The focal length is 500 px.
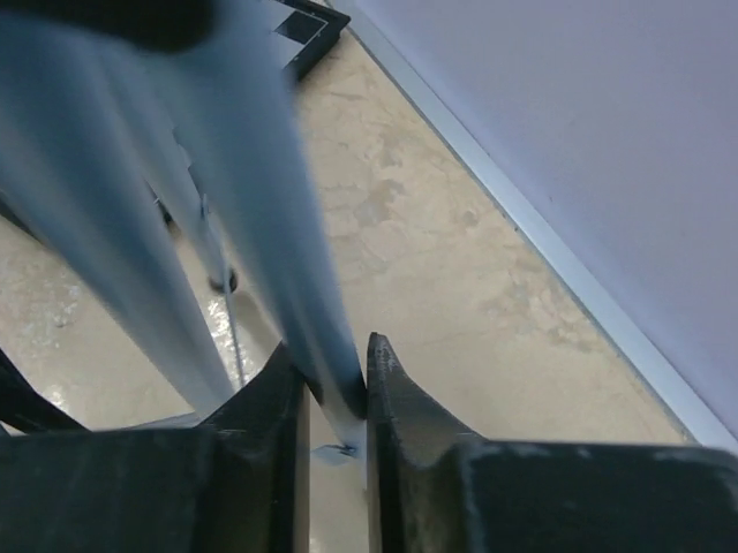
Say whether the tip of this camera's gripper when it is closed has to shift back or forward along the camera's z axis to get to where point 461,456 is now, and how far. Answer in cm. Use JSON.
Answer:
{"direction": "back", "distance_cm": 11.1}

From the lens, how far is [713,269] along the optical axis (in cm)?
29.0

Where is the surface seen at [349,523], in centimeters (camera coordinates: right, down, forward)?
(-1.1, 14.4, 28.8)

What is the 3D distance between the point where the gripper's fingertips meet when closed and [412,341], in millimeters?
197

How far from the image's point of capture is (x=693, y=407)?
323 millimetres

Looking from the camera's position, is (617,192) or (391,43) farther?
(391,43)

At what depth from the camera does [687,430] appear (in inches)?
12.46

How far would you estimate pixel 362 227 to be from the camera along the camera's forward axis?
1.247 feet

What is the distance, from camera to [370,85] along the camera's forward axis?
44.8 centimetres

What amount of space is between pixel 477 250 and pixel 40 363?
0.318 metres

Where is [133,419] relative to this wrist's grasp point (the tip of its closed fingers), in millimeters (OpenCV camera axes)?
(-143, 65, 166)

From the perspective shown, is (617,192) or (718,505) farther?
(617,192)

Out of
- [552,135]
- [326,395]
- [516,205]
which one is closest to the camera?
[326,395]

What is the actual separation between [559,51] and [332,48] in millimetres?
226

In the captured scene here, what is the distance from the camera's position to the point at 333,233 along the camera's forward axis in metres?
0.378

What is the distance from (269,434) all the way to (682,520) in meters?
0.056

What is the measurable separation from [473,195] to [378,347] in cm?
28.9

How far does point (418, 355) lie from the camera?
1.100ft

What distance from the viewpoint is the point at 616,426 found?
31.6 centimetres

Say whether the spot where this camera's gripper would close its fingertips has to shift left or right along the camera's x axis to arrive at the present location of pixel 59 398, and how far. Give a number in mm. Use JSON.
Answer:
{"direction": "left", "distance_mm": 196}

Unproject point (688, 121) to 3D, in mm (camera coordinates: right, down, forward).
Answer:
(165, -80, 266)

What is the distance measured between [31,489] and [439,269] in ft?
1.123

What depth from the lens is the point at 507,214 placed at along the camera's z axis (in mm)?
387

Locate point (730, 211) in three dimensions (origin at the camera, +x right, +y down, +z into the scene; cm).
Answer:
(18.7, -3.4, 26.7)

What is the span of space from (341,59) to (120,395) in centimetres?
34.3

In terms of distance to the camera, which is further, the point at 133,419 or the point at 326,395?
the point at 133,419

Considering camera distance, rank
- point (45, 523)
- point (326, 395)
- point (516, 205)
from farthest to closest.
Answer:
point (516, 205) > point (326, 395) > point (45, 523)
